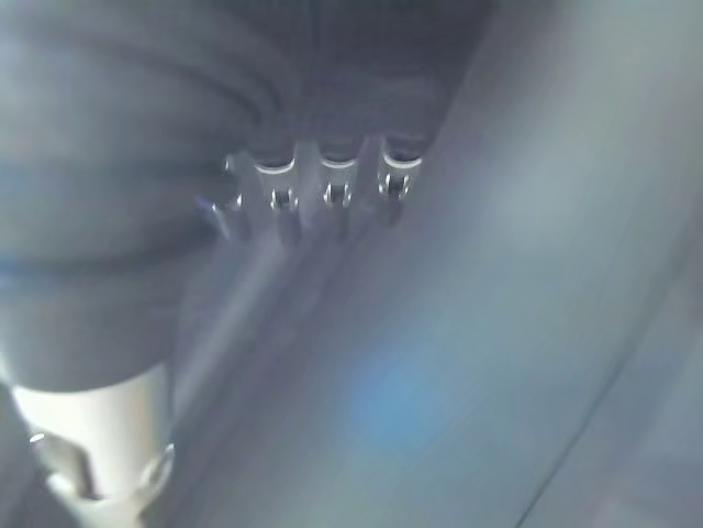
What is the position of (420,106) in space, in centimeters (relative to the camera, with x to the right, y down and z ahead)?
(2.6, -5.2, 10.5)

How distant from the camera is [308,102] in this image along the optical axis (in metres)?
0.087

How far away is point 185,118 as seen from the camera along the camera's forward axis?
2.73 inches

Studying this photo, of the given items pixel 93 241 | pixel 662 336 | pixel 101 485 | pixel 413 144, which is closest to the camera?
pixel 93 241

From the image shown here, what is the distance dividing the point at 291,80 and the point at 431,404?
335mm

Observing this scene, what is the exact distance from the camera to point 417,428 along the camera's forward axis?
348 mm

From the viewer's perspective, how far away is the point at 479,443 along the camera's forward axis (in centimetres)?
32.9

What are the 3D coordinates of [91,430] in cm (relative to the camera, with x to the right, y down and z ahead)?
(-7.9, 4.9, 11.3)

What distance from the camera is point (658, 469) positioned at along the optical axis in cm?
26.9

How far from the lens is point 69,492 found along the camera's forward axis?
0.205 meters

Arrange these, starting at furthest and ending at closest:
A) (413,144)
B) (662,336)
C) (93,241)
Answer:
1. (662,336)
2. (413,144)
3. (93,241)

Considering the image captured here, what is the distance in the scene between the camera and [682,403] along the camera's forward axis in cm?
27.5

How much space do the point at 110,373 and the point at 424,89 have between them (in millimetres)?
121

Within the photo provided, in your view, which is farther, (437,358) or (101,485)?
(437,358)

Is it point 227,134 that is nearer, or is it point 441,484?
point 227,134

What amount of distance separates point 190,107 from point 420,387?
0.339 meters

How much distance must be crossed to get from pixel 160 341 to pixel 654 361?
37.5 cm

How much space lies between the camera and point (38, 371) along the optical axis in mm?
88

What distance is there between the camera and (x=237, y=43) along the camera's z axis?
6.5 centimetres

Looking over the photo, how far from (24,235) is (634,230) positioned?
432 mm

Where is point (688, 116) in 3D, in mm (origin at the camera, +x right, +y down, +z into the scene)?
(342, -159, 329)

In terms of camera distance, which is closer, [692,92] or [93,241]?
[93,241]

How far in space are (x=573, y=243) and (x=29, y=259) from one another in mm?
406
